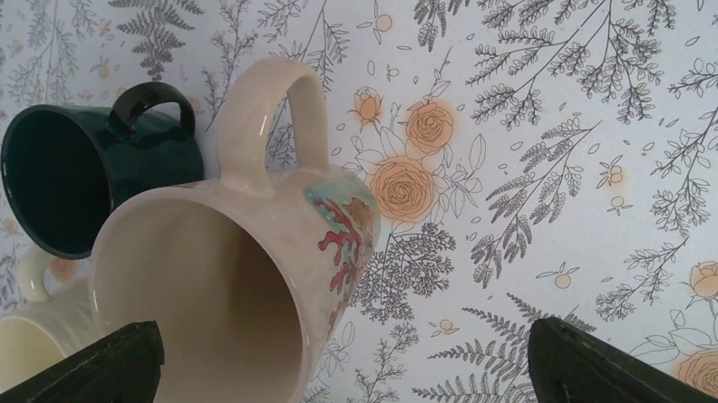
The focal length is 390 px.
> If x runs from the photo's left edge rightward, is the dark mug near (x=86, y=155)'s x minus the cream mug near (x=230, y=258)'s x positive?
no
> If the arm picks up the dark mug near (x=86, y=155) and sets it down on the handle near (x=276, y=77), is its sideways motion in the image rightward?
yes
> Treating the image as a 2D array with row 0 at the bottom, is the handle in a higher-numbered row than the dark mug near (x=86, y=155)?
yes
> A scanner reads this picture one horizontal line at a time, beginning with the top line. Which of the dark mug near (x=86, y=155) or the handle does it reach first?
the handle
